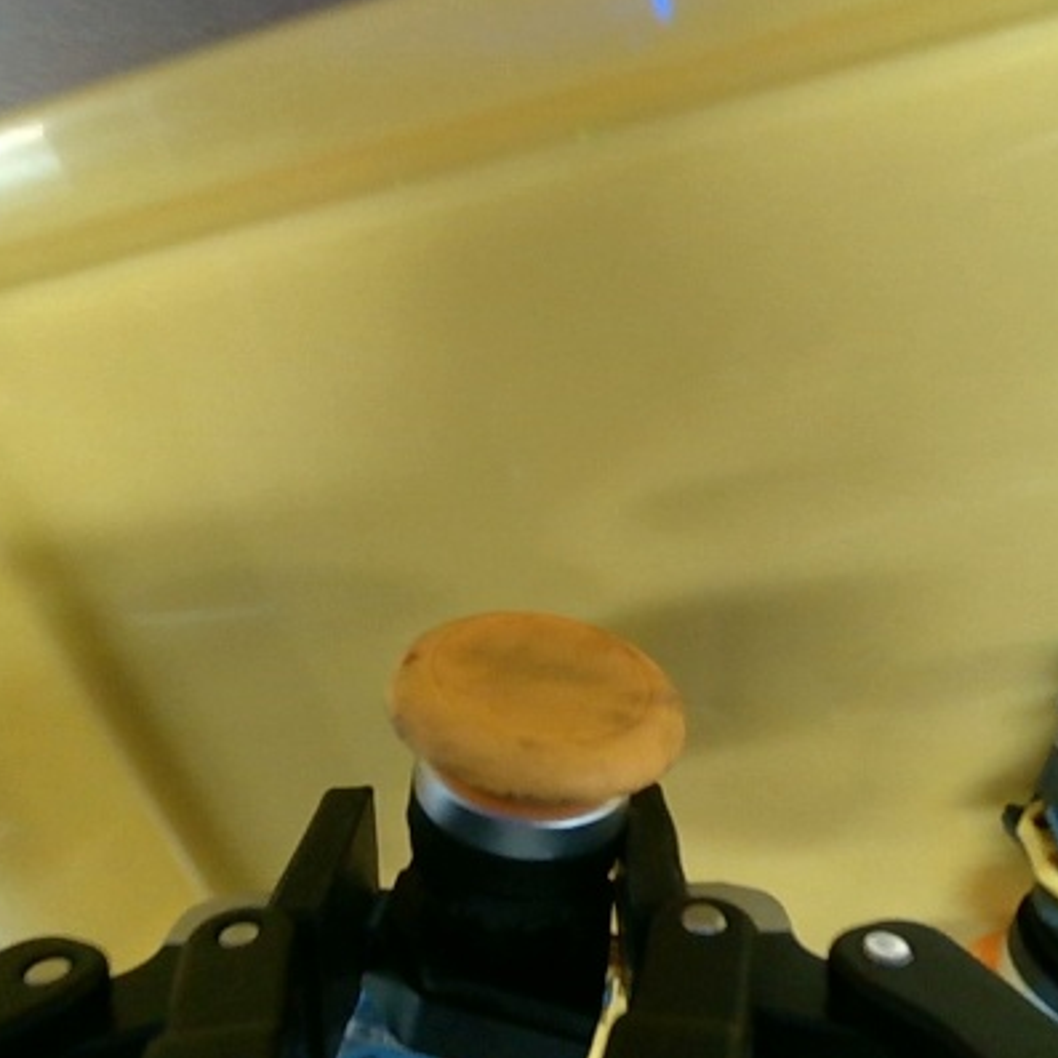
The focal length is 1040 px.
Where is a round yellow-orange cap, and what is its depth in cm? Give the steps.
Location: (534, 712)
Edge pixels: (393, 680), (680, 752)
Size in the image = sqrt((680 - 393)**2 + (752 - 680)**2) = 296 px
Actual size ~ 3.8 cm
Distance from the camera = focal length * actual size / size in the image = 1040 * 3.8 / 296 = 13.4 cm
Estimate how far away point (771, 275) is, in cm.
14.7
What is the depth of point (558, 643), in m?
0.143
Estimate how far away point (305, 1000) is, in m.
0.120
